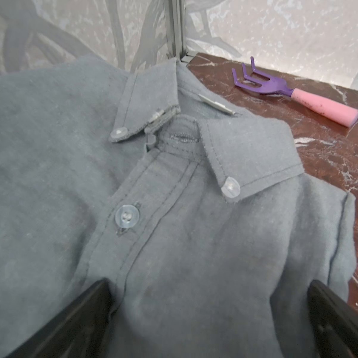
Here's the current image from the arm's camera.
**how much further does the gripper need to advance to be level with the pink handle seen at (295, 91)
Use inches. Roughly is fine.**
The pink handle seen at (295, 91) is 12in ahead.

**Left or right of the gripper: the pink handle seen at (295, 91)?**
Going by the photo, right.

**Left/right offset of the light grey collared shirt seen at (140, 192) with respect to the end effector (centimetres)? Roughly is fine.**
Close to 4cm left.

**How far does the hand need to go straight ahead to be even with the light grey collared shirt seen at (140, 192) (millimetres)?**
Still 40mm.

